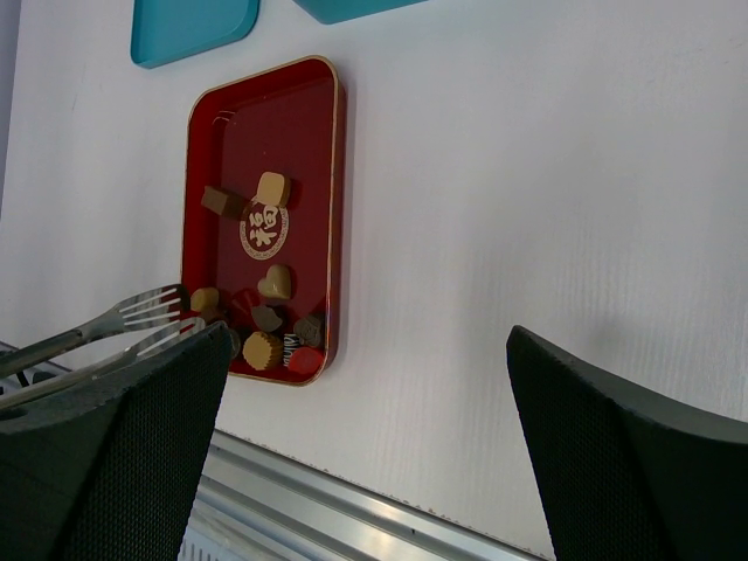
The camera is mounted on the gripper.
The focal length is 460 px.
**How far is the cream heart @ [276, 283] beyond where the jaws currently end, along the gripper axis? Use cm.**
13.9

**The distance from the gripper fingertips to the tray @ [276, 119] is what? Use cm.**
28.1

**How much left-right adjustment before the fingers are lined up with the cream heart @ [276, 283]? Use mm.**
left: 73

